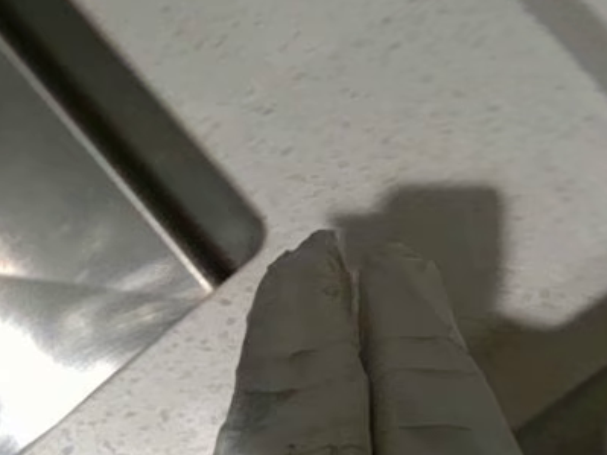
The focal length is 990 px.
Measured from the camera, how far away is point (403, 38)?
0.488 m

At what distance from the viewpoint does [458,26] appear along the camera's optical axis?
0.489 m

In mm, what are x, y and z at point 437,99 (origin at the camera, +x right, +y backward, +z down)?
(62, -481, -59)

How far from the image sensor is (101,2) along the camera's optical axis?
1.619 ft

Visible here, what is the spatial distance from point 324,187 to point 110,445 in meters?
0.154

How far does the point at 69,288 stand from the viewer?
2.060 ft

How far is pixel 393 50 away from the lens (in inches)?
19.16

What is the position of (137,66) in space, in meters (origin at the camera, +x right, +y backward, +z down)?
(-0.080, -0.485, -0.077)

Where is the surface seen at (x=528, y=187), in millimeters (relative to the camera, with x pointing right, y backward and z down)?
(104, -470, -17)

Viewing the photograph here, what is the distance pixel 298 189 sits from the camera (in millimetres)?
469

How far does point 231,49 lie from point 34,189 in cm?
21.8

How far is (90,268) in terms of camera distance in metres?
0.632

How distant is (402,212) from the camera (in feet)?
1.534

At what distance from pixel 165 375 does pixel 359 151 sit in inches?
5.49

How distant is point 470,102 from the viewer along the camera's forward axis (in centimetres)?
48.0
